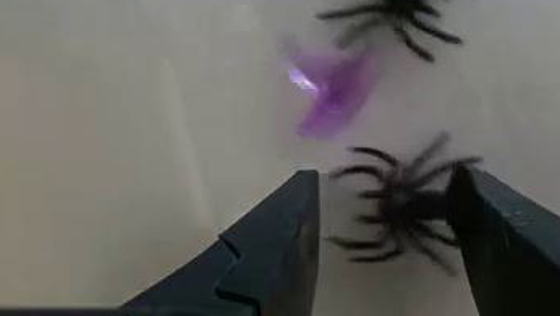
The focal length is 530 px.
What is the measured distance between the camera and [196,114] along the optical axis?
12.2 centimetres

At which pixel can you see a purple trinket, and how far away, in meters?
[327,88], 0.116 meters

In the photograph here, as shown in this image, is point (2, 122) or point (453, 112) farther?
point (2, 122)

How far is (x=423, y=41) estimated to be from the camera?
0.370ft

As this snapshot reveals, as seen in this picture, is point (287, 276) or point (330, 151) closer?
point (287, 276)

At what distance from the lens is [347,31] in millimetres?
117

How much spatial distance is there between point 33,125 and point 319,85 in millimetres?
68

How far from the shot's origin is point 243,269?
0.069m

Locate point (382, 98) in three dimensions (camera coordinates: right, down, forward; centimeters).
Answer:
(2.3, -1.3, 11.4)

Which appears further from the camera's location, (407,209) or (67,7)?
(67,7)

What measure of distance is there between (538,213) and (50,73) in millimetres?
111

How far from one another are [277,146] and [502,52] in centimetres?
5.4

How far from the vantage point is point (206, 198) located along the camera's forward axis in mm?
120

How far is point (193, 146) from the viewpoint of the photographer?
122 mm

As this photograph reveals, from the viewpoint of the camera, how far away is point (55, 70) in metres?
0.131

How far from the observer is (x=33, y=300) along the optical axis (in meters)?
0.126

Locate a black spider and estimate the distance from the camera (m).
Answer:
(394,209), 0.111 m

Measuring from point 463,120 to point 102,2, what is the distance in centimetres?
8.9

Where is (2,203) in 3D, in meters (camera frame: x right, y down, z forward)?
(-0.062, 0.010, 0.130)
